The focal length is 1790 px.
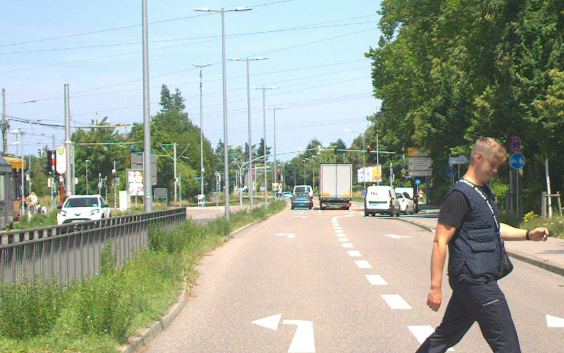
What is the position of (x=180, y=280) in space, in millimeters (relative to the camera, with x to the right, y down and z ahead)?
(-1364, 1395, 24069)

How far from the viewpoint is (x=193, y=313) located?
2104cm

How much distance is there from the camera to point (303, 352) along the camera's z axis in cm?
1626

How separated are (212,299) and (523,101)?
1875 inches

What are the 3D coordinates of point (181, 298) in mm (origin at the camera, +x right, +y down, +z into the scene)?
(-1221, 1469, 21751)

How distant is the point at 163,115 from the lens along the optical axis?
137 feet

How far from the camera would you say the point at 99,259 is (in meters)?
24.8

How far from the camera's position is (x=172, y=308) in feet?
64.8

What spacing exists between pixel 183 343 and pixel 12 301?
2.18 m

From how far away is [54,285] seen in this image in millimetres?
18938

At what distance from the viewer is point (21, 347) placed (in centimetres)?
1511

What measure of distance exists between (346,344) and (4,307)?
3.28m

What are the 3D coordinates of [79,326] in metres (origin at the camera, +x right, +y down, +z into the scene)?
(-1.99, 1.46, 17.62)

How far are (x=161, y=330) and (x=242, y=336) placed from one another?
3.29 ft

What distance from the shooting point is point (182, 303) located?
21102 mm

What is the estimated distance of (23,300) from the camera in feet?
50.8
